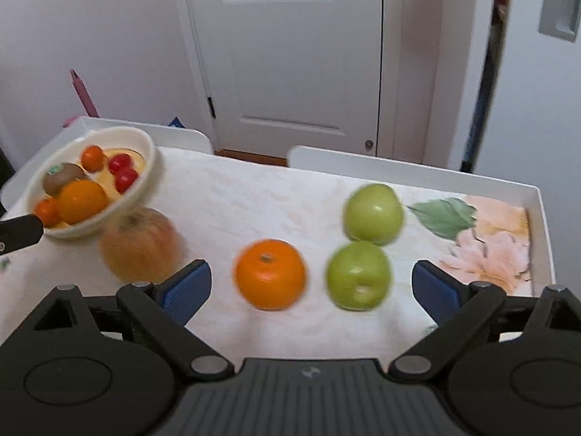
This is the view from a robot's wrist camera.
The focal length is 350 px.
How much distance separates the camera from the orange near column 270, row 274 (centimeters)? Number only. 25.2
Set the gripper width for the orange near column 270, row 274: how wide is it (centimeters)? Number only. 5.5
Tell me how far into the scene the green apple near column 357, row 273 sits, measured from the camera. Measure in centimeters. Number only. 24.4
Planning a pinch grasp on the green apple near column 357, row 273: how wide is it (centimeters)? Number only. 4.9
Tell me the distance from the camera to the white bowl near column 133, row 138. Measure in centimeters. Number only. 43.4
